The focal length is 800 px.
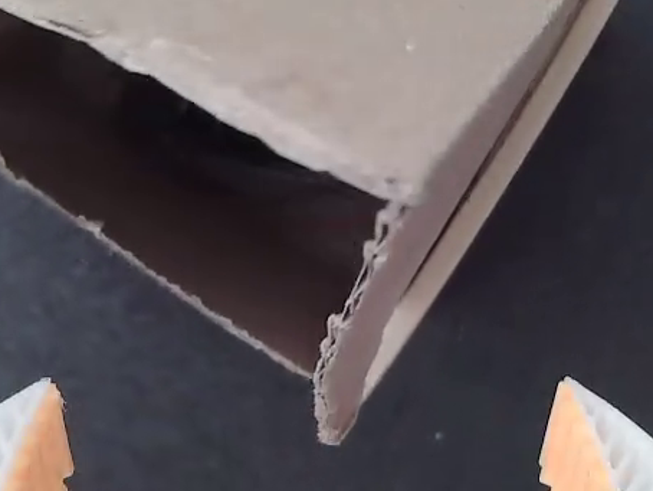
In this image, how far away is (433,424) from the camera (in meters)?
0.272

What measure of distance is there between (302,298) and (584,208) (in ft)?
0.319

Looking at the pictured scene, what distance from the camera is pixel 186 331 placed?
0.292 m

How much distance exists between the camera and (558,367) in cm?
25.7

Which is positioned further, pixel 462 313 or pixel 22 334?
pixel 22 334

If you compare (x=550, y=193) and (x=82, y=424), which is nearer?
(x=550, y=193)

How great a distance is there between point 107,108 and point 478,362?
0.152 metres

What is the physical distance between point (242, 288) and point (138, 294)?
0.098 metres

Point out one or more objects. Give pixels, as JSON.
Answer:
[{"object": "box", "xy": [301, 91]}]

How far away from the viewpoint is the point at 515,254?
0.254 metres

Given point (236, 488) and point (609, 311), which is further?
point (236, 488)

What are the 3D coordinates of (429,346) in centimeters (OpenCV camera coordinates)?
(3.5, 3.4, 26.8)

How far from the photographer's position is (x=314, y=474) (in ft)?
0.947

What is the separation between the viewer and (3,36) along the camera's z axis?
23.8cm

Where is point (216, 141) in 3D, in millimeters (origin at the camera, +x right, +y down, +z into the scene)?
(-35, -33, 248)

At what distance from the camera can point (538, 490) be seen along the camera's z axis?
26.6cm

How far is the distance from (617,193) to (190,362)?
167 mm

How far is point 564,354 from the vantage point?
0.838ft
